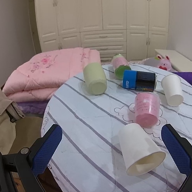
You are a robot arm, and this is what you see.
What would the pink cup located at (147, 109) measure tip to tip?
Answer:
around 8.8 centimeters
From where the camera stands, is the folded pink quilt located at (51, 73) or the green-lidded jar located at (120, 65) closer?
Answer:
the green-lidded jar
Who's farther from the camera here, the pale green cup located at (95, 79) or the pink cup located at (147, 109)?
Answer:
the pale green cup
